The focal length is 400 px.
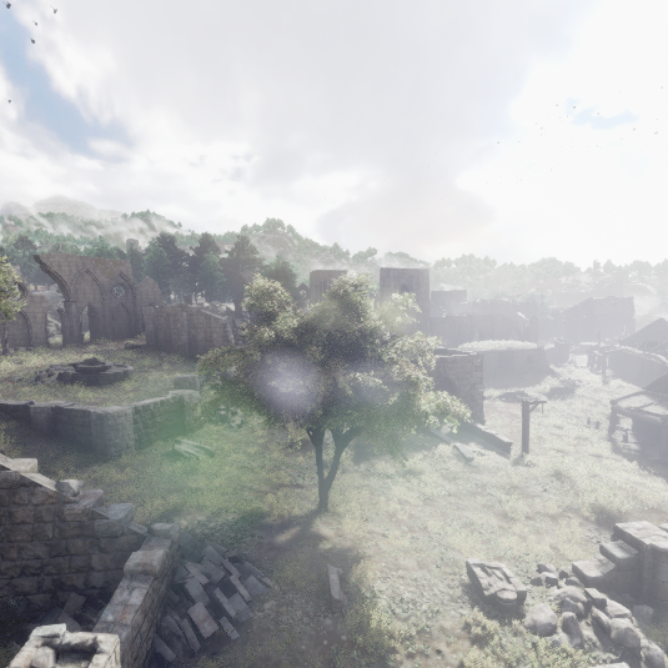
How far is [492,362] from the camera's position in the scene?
41725 mm

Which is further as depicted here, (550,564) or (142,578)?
(550,564)

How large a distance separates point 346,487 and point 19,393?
23649mm

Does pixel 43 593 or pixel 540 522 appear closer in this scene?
pixel 43 593

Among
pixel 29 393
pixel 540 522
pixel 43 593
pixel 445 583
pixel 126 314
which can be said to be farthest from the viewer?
pixel 126 314

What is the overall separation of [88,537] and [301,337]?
28.5 ft

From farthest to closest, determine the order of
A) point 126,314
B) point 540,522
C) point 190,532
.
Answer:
point 126,314 → point 540,522 → point 190,532

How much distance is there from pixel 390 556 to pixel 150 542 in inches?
307

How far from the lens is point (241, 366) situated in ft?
45.9

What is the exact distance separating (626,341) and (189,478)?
52.0m

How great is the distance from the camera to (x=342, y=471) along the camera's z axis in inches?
811

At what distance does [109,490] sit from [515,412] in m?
29.4

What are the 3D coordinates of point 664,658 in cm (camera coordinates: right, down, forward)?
(873, 858, 1003)

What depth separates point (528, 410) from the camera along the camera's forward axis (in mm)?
23777

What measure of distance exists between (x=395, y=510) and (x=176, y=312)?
35523mm

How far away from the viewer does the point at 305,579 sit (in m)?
11.9

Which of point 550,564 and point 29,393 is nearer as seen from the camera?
point 550,564

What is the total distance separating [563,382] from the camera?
3930cm

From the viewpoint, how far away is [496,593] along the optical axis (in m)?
11.7

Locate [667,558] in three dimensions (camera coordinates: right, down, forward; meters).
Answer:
(10.45, 7.06, 11.99)

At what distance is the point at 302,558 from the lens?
13.3 meters

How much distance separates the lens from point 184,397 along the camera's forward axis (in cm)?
2394

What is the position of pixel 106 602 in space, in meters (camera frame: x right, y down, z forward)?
(-5.96, 7.08, 10.53)
